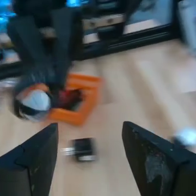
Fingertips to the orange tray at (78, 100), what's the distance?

approx. 11.7 inches

